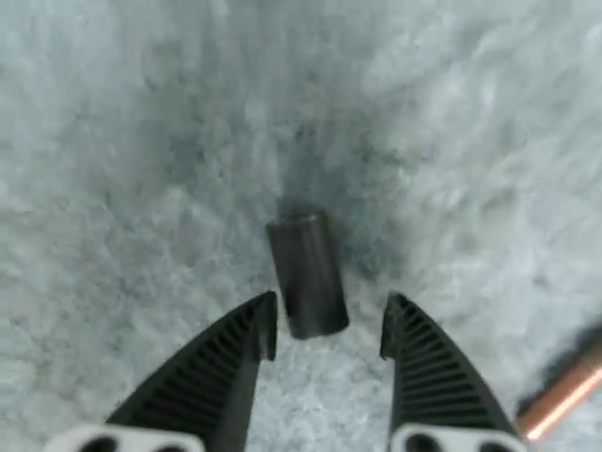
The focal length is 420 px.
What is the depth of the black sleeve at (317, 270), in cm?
12.7
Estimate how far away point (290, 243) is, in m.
0.123
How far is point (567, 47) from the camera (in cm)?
14.0
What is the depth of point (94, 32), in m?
0.131
